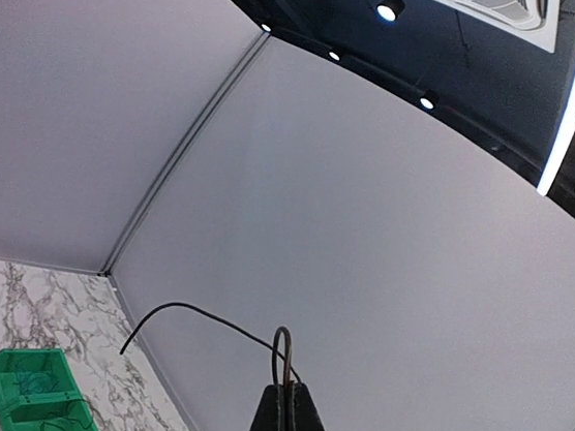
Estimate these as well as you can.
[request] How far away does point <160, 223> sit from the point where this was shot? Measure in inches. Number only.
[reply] 41.2
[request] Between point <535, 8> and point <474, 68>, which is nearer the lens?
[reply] point <535, 8>
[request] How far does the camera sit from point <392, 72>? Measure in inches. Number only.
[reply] 130.3
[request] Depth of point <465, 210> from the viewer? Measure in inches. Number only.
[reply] 24.1
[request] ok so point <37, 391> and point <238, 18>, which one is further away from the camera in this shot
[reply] point <238, 18>
